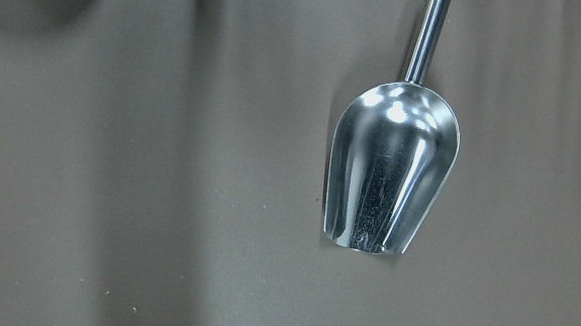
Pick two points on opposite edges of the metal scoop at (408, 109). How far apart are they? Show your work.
Real size ≈ 7.7 cm
Edge pixels: (371, 89), (458, 135)
Size in the image = sqrt((458 - 371)^2 + (135 - 89)^2) = 98 px
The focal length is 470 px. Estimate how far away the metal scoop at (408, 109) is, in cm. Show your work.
Depth = focal length * real size / size in the image = 470 * 7.7 / 98 = 36.9 cm
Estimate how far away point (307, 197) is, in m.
0.404
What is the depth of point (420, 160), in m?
0.372
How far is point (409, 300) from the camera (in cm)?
41.1
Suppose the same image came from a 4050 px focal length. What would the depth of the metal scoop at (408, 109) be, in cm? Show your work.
Depth = focal length * real size / size in the image = 4050 * 7.7 / 98 = 318.2 cm
